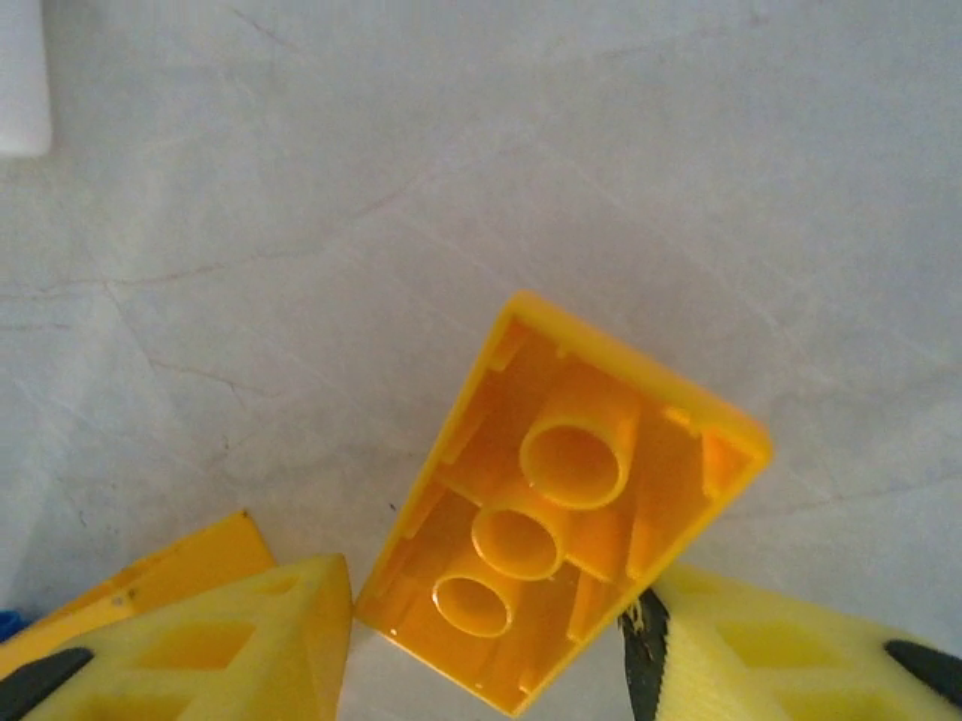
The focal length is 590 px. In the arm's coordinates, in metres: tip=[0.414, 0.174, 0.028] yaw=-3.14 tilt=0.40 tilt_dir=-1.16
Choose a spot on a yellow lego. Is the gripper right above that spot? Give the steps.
Yellow lego: pixel (579, 464)
Going straight down, the gripper lands at: (483, 585)
Error right in the image: about 0.015 m
Error up in the image: about 0.023 m
Image right, in the arm's axes = (cos(yaw), sin(yaw)) = (cos(-3.14), sin(-3.14)) = (-1.000, -0.002)
Image up, in the arm's axes = (-sin(yaw), cos(yaw)) = (0.002, -1.000)
Move = error right * image right + error up * image up = 0.015 * (-1.000, -0.002) + 0.023 * (0.002, -1.000) = (-0.015, -0.023) m
New position = tip + move = (0.414, 0.174) + (-0.015, -0.023) = (0.399, 0.151) m
Distance to move = sqrt((-0.015)^2 + (-0.023)^2) = 0.027 m
Lined up (within 0.02 m)? 0.027 >= 0.02, so no
